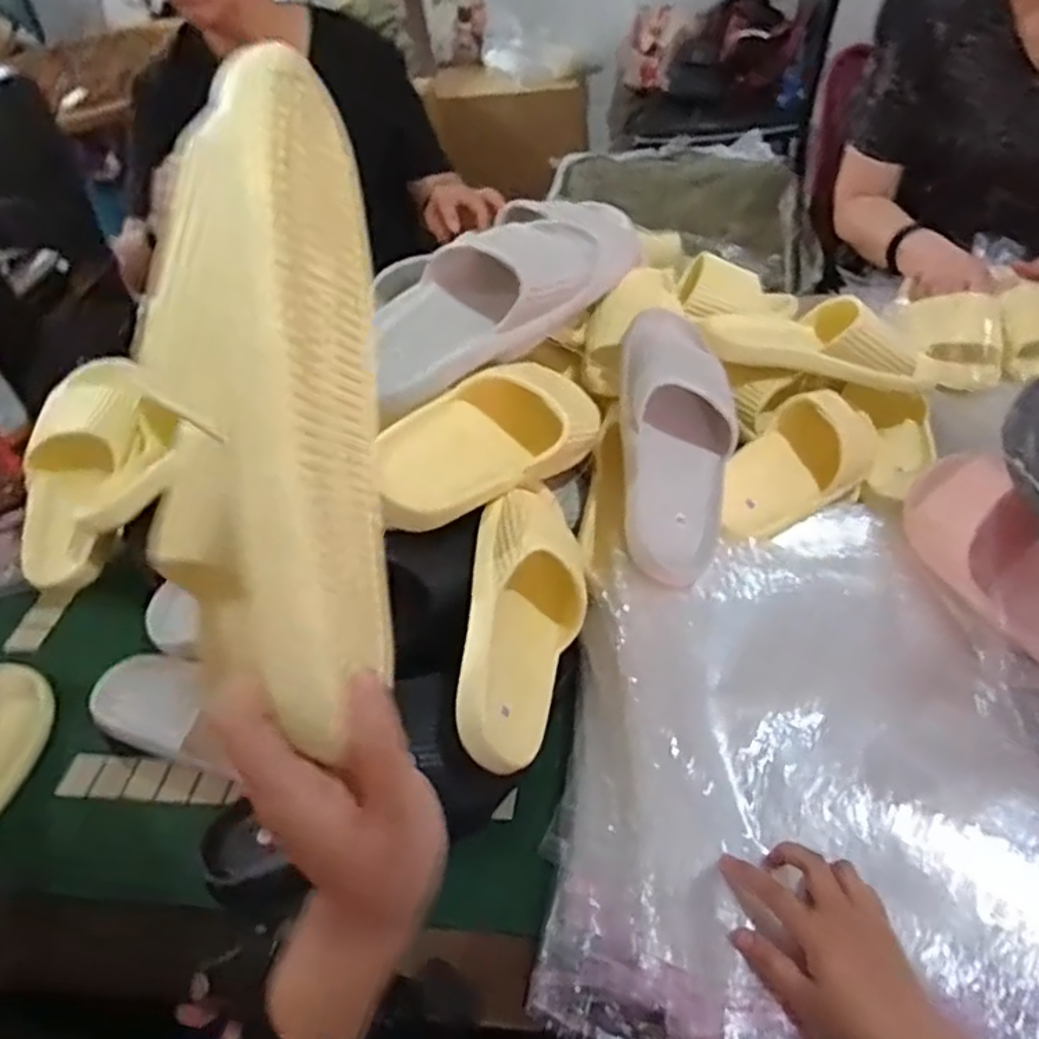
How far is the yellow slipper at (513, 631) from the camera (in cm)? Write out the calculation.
Edge pixels: (543, 486), (504, 775)
Physical size across the line of sight: about 22.8 cm
Size in the image = sqrt((543 - 504)^2 + (775 - 486)^2) = 292 px
Focal length: about 770 px
Depth = focal length * physical size / size in the image = 770 * 22.8 / 292 = 60.1 cm
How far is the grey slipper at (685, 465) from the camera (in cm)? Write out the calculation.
Edge pixels: (677, 314), (677, 588)
Physical size across the line of sight: about 23.9 cm
Size in the image = 588 - 314 = 274 px
Depth = focal length * physical size / size in the image = 770 * 23.9 / 274 = 67.2 cm
